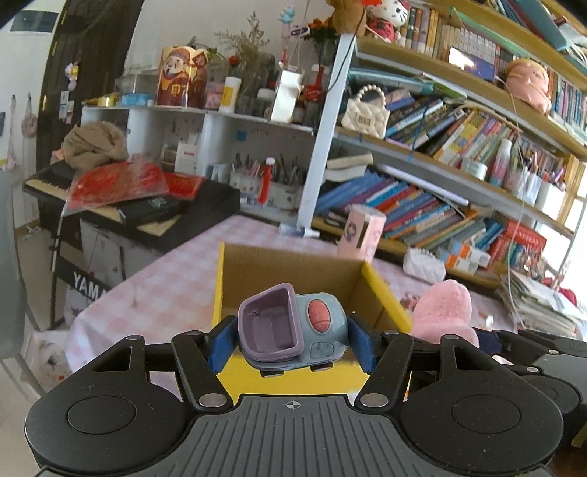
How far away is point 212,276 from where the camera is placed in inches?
20.06

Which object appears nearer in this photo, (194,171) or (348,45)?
(348,45)

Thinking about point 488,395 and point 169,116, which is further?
point 169,116

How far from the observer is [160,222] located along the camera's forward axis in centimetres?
63.5

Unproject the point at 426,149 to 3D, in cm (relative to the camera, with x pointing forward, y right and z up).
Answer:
(73.9, 40.5, 27.6)

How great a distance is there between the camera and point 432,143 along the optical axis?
0.728 m

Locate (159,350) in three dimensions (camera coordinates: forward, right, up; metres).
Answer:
(0.084, -0.048, -0.039)

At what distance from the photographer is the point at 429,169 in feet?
2.563

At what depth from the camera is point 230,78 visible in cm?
78.3

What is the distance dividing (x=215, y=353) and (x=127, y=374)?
0.133 feet

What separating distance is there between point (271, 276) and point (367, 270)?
0.506 ft

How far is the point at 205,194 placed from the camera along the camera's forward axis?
0.779 m

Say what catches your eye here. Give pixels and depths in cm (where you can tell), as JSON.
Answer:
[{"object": "pink plush", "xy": [445, 312]}, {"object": "red button", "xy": [319, 315], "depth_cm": 12.2}, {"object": "keyboard", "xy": [160, 227], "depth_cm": 61.4}, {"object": "pink checked cloth", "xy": [164, 287], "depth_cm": 44.1}]

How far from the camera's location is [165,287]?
441mm

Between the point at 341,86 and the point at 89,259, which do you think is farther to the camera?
the point at 89,259

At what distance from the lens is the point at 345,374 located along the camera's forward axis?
241 mm

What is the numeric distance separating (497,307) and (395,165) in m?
0.557

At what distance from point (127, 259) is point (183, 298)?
0.907 meters
